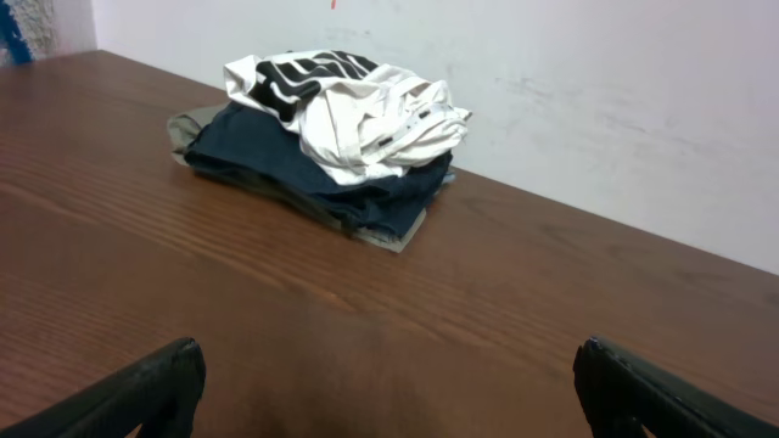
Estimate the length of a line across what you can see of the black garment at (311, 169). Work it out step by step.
Physical size ~ 24.6 cm
Opposite edges: (193, 142), (431, 198)
Size in the image = sqrt((431 - 193)**2 + (198 - 142)**2) = 244 px
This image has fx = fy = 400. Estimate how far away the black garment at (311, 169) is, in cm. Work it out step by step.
Depth = focal length * physical size / size in the image = 400 * 24.6 / 244 = 40.3 cm
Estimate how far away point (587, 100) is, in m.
0.539
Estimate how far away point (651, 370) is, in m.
0.078
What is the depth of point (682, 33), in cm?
48.3
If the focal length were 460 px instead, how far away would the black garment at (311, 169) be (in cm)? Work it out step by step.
Depth = focal length * physical size / size in the image = 460 * 24.6 / 244 = 46.4 cm
